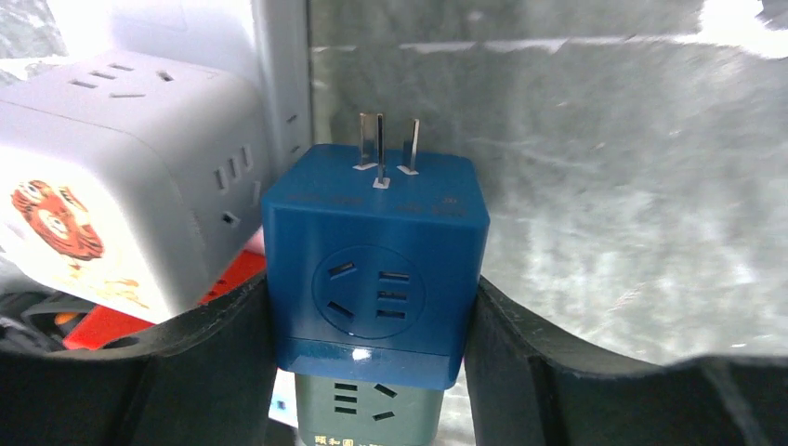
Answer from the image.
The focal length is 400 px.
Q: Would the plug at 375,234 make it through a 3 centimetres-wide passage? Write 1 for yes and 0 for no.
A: 0
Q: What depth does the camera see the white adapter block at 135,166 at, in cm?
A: About 8.7 centimetres
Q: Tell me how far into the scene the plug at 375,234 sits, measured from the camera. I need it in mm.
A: About 107 millimetres
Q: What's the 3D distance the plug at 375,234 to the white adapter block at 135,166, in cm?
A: About 5.8 centimetres
